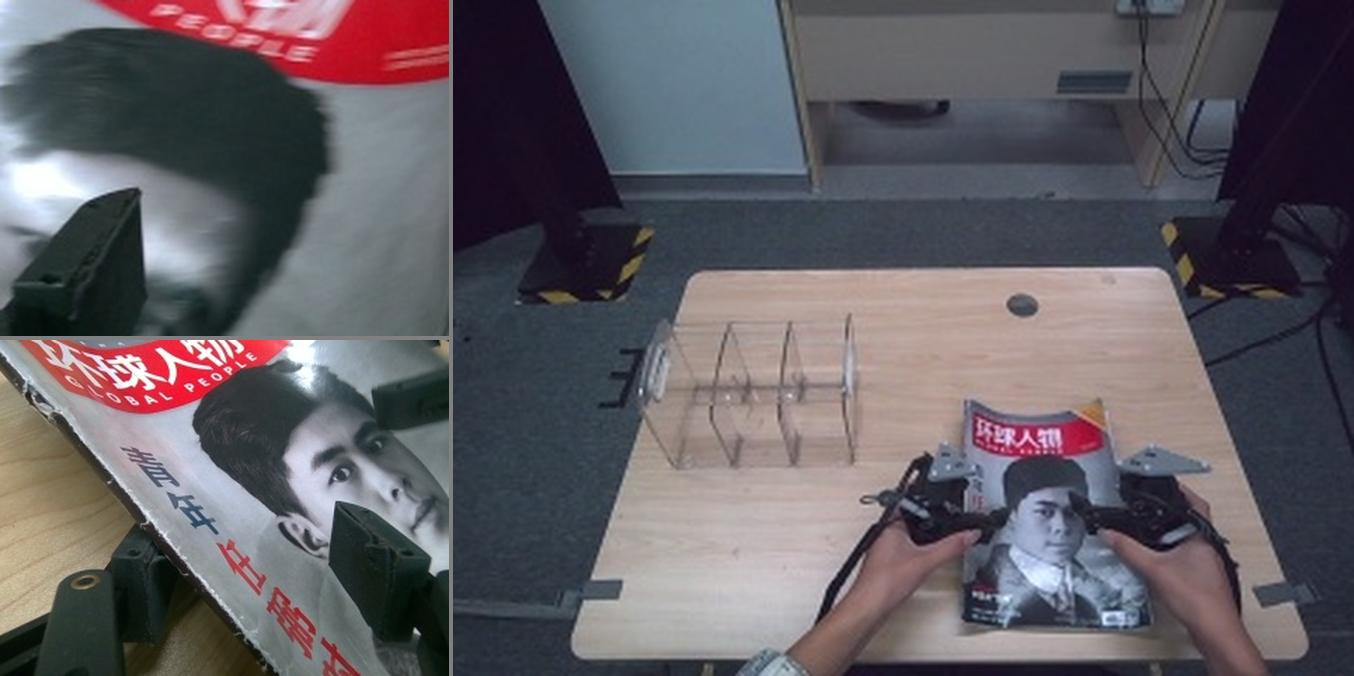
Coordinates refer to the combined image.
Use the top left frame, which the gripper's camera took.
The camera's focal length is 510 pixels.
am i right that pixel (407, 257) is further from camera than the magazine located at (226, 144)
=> no
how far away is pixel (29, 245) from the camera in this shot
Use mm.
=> The depth is 115 millimeters.
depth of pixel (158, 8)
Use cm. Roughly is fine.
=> Approximately 17 centimeters.
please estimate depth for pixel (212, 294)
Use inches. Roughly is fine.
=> It's roughly 4 inches from the lens.
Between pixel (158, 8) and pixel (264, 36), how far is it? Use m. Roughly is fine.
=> 0.04 meters or so.
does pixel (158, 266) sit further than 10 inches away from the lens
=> no
